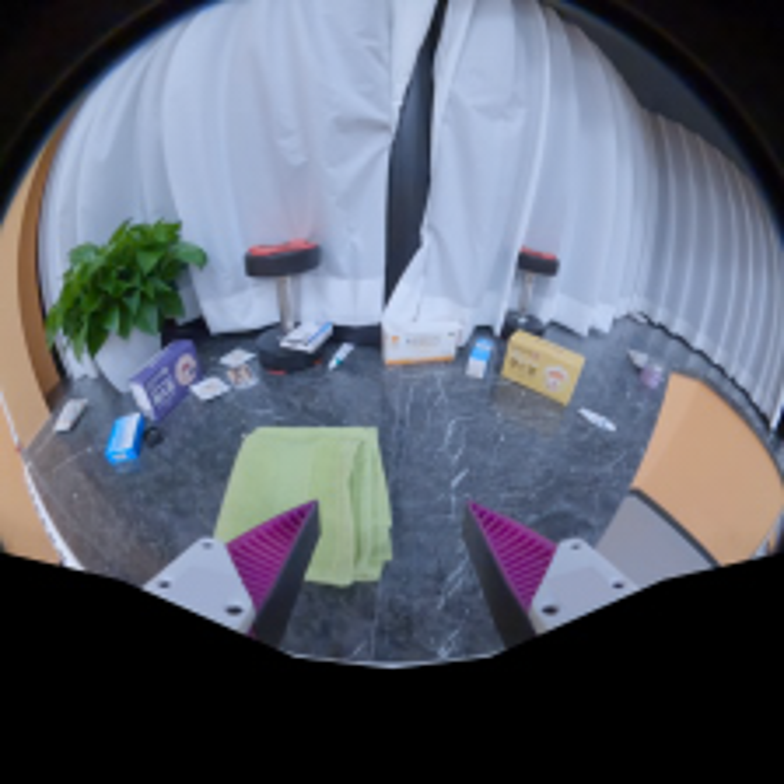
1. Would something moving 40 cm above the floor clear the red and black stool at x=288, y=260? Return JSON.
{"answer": true}
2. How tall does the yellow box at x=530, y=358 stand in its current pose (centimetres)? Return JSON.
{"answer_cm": 9.6}
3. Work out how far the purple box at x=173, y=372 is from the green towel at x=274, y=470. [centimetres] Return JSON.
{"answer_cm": 37.1}
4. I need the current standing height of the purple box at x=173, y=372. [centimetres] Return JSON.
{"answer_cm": 9.5}
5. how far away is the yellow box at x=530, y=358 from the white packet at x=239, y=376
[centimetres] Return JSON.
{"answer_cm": 63.3}
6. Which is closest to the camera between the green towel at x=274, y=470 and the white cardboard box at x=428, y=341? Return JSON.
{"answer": "green towel"}
